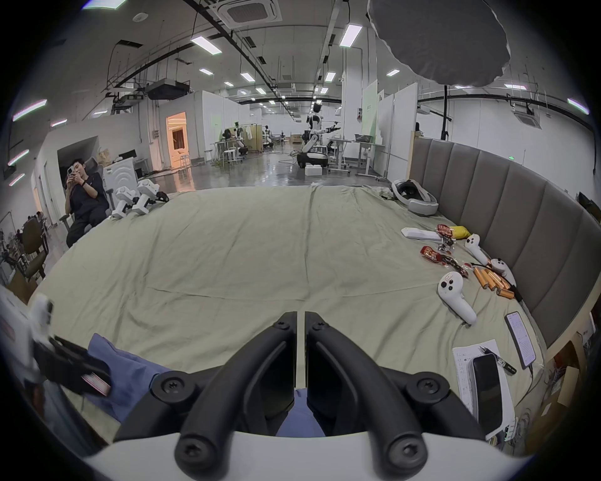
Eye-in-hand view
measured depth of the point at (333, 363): 63 mm
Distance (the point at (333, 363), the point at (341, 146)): 4339 mm
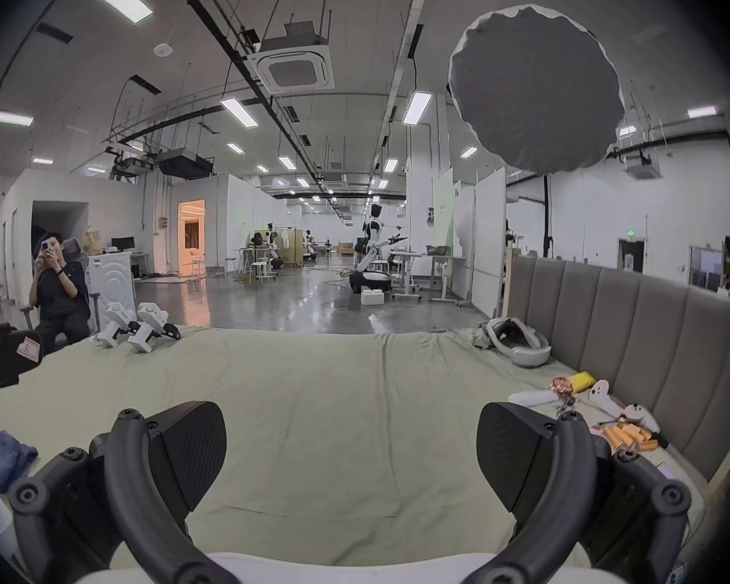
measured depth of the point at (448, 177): 3600 mm
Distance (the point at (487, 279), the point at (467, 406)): 2689 mm
